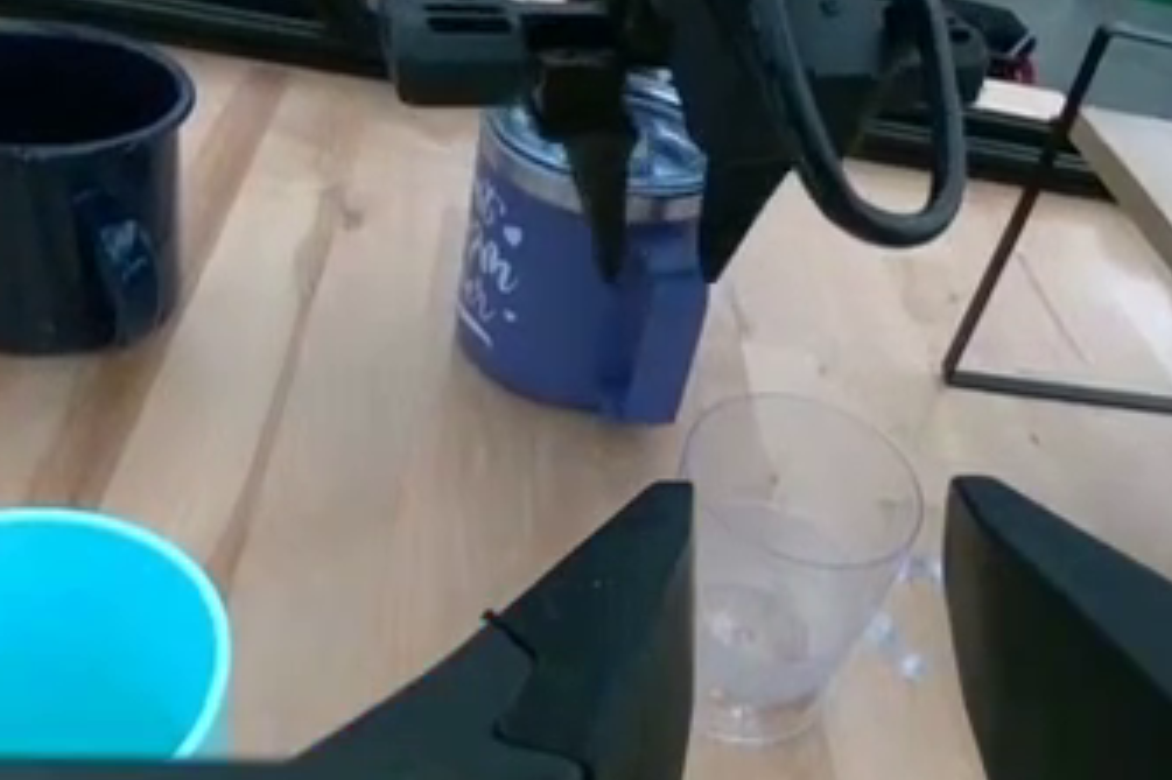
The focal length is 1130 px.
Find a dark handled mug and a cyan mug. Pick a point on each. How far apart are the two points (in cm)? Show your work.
Dark handled mug: at (29, 113), depth ≈ 42.6 cm
Cyan mug: at (15, 634), depth ≈ 25.4 cm
Gap in the image plane ≈ 18.2 cm
Depth gap = 42.6 − 25.4 = 17.2 cm
Total distance = √(gap in the image plane² + depth gap²) = √(18.2² + 17.2²) = 25.0 cm
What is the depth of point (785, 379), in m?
0.505
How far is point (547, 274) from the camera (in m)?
0.416
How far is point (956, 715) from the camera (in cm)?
37.6
